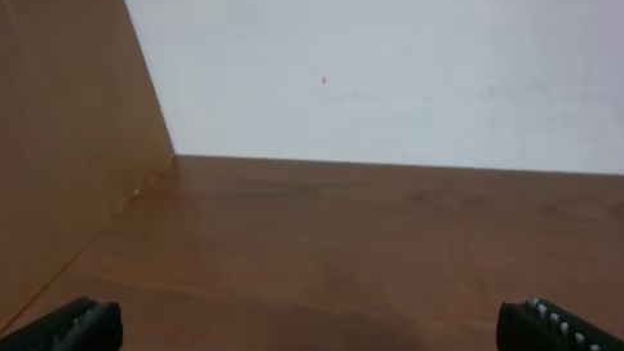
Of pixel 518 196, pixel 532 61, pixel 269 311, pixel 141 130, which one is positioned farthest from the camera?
pixel 141 130

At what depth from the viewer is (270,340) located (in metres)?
0.509

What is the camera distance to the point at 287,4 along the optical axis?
67.6 cm

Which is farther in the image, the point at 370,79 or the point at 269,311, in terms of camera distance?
the point at 370,79

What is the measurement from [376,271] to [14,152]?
0.514m

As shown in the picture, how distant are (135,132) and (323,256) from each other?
43.4cm

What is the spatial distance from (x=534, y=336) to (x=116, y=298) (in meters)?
0.615

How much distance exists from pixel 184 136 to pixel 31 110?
1.085 feet

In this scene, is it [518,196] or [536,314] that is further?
[518,196]

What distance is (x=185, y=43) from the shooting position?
75.9cm

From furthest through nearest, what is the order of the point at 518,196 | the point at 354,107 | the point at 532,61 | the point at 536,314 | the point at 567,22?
1. the point at 354,107
2. the point at 518,196
3. the point at 532,61
4. the point at 567,22
5. the point at 536,314

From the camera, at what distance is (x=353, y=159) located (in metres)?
0.812

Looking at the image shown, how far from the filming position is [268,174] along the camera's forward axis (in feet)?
2.680

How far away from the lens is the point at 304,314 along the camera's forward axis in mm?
535

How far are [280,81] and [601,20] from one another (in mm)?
496

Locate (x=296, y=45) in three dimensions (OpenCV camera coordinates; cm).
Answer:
(-2.7, -22.0, 71.1)

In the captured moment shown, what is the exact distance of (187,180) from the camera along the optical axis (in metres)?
0.836

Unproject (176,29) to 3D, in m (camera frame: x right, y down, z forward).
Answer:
(-0.243, -0.263, 0.748)

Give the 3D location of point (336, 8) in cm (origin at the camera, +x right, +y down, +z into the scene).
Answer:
(3.9, -26.4, 66.1)

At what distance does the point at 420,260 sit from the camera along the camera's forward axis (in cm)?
58.9

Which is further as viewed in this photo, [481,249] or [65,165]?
[65,165]

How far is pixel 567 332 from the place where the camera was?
0.079m

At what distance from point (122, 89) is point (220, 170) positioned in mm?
236
